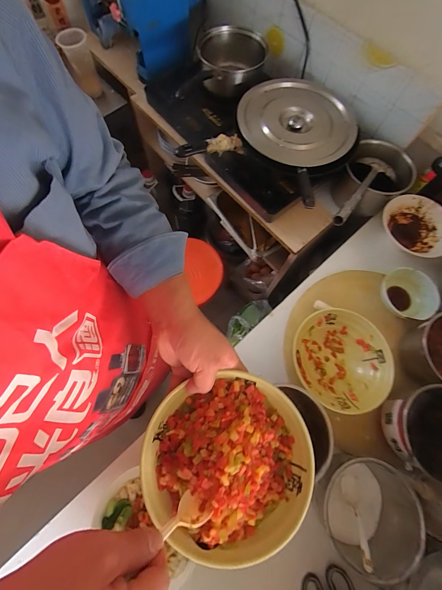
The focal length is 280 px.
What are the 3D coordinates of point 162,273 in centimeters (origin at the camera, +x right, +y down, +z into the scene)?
(-6.9, -2.7, 32.9)

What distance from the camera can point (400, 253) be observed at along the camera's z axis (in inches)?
27.08

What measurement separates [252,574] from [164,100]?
110.1cm

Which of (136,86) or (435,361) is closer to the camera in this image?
(435,361)

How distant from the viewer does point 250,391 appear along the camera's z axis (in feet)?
1.18

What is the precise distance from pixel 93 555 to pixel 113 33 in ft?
4.11

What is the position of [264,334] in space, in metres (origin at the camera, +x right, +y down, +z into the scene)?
(0.102, 0.089, 0.664)

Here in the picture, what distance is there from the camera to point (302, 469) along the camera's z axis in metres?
0.34

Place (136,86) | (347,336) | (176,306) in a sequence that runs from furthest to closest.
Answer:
(136,86) > (347,336) > (176,306)

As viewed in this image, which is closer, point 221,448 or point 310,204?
point 221,448

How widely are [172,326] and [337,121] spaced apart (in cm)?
66.8

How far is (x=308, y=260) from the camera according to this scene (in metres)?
0.96

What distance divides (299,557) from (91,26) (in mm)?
1468

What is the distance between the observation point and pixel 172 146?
35.64 inches

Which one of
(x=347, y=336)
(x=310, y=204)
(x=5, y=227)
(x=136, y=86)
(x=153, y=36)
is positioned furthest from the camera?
(x=136, y=86)

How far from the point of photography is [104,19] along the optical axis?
78.8cm

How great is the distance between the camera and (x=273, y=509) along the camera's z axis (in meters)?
0.35

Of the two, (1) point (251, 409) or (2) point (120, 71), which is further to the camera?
(2) point (120, 71)

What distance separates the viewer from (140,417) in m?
1.18

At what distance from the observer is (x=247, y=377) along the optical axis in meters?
0.36

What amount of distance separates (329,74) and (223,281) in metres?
0.87

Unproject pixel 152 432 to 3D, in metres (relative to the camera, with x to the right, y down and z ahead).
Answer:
(-0.081, 0.160, 0.346)

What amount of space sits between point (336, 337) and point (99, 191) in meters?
0.53
